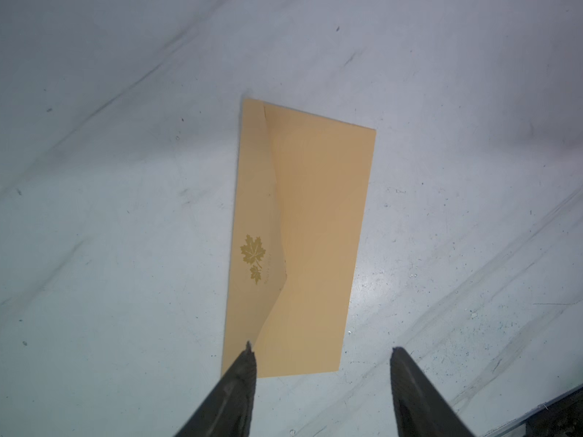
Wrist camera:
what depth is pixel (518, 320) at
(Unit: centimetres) 29.0 cm.
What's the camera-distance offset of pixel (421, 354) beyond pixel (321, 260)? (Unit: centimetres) 5.1 cm.
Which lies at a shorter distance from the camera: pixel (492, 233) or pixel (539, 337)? Pixel (492, 233).
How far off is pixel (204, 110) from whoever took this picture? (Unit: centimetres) 17.2 cm.
